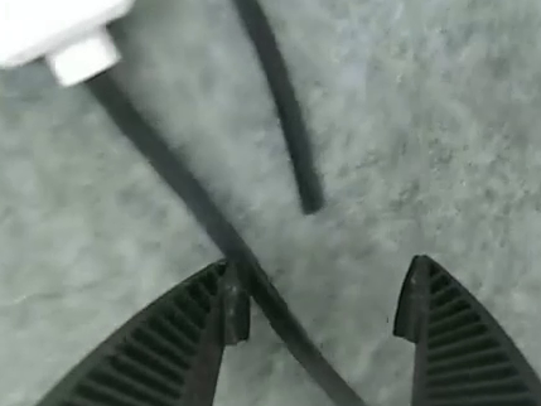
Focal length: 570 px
Quick check: how far is pixel 312,377 from pixel 294,15? (Unit: inches) No need to be exact.
Answer: 3 inches
Quick check: how far is pixel 175,154 from pixel 529,380? (Unit: inches) No need to be exact.
Answer: 3 inches
Quick check: how far is pixel 404,63 from pixel 223,155? (Unit: inches) No need to be exact.
Answer: 2 inches
nearer the camera? pixel 294,15 or pixel 529,380
Answer: pixel 529,380
Tell me how far into the scene pixel 186,238 sits, measured from the camera. (Unit: inches) No need to be exact.
Answer: 5 inches
In terms of distance from the camera, does pixel 175,154 exceed pixel 312,377?
Answer: no
